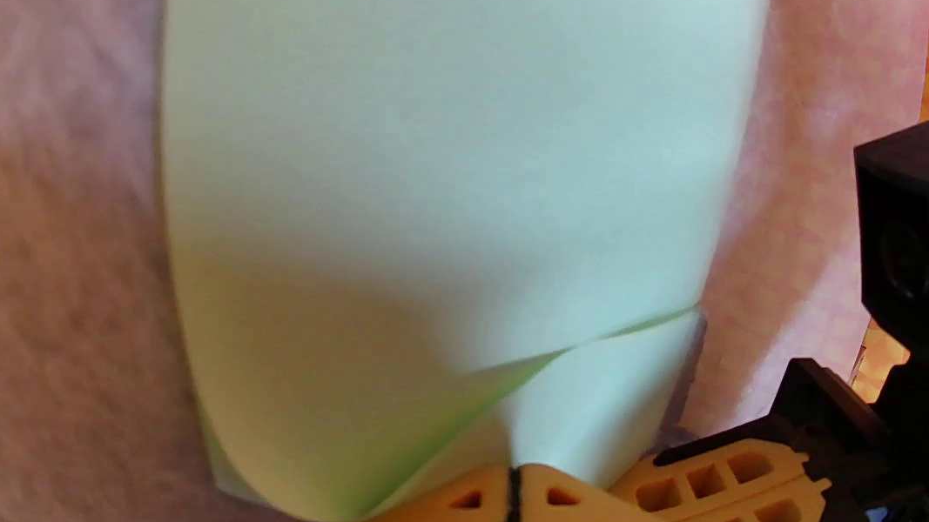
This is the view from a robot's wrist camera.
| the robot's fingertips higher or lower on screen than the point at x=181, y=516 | higher |
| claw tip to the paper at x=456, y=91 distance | 0.063 m |
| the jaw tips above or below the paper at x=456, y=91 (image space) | below |
